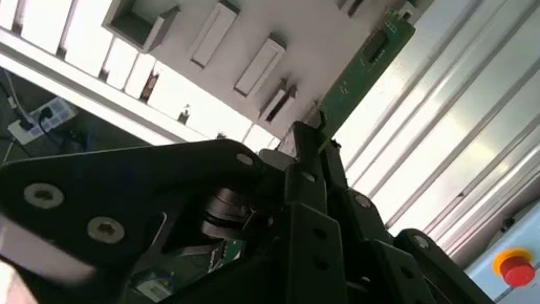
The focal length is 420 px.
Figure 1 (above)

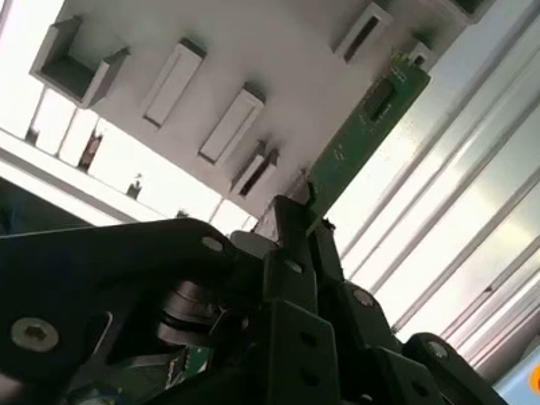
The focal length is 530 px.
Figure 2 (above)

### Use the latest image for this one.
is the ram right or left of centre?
Right

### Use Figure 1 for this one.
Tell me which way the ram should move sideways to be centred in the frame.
Left

